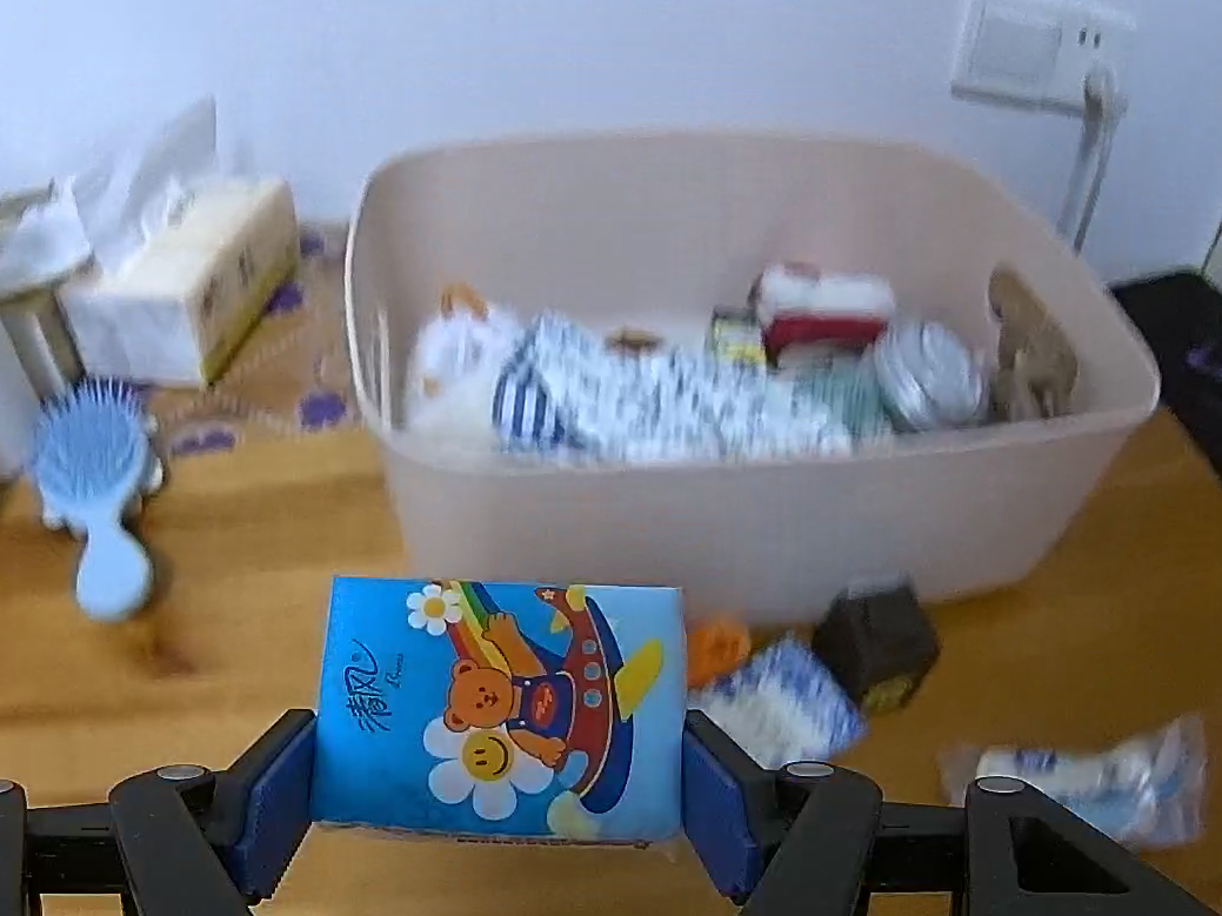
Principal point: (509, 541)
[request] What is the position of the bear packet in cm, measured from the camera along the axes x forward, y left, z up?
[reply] 13.1, 0.4, -2.6
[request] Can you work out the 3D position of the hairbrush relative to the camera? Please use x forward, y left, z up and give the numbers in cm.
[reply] 36.4, 18.2, 3.2
